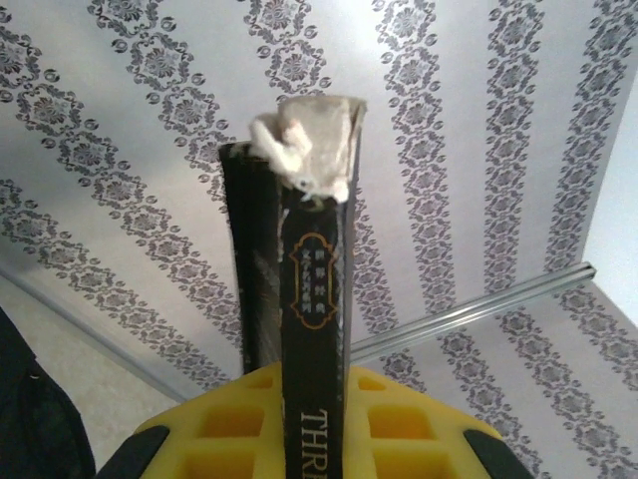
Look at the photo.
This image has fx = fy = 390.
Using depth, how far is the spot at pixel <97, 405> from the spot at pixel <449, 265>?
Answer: 0.662 meters
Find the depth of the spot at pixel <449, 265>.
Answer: 0.769 meters
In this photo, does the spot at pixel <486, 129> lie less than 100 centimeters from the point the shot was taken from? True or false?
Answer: true
